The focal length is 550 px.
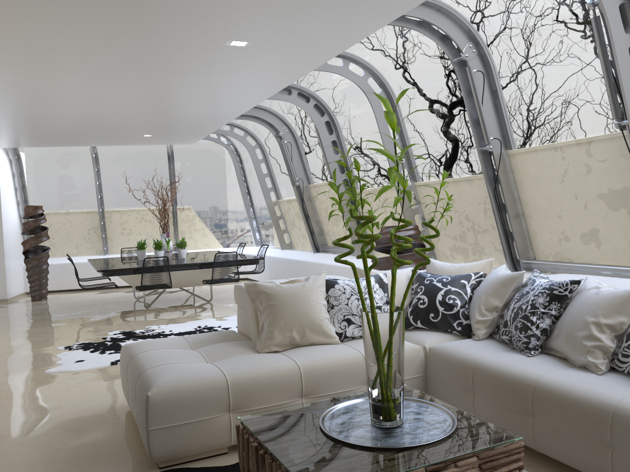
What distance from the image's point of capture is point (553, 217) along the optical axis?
5.04m

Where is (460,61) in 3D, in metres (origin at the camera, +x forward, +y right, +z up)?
(5.13, 1.37, 1.64)

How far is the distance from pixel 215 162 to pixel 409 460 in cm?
1066

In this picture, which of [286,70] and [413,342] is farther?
[286,70]

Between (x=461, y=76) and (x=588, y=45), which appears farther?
(x=461, y=76)

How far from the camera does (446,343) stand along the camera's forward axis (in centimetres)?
368

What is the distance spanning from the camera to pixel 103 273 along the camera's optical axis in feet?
25.4

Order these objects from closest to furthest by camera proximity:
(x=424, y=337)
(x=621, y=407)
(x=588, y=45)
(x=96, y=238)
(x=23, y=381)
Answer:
(x=621, y=407)
(x=424, y=337)
(x=588, y=45)
(x=23, y=381)
(x=96, y=238)

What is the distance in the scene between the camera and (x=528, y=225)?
5351 mm

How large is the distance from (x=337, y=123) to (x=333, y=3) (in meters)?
4.06

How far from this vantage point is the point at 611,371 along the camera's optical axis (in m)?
2.89

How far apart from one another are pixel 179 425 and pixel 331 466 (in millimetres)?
1255

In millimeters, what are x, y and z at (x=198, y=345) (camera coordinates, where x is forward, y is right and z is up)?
(4021, -859, -809)

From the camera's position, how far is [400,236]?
250 centimetres

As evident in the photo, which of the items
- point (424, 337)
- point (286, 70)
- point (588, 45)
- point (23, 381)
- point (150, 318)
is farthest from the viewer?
point (150, 318)

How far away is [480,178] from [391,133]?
160 cm

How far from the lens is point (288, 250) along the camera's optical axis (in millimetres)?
10750

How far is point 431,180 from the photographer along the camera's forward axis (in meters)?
6.53

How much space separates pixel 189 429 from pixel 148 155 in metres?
9.62

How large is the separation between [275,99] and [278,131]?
1675 mm

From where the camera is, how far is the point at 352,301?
3942 millimetres

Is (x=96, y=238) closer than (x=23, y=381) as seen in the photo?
No

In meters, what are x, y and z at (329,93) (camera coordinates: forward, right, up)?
(7.58, 0.20, 1.98)
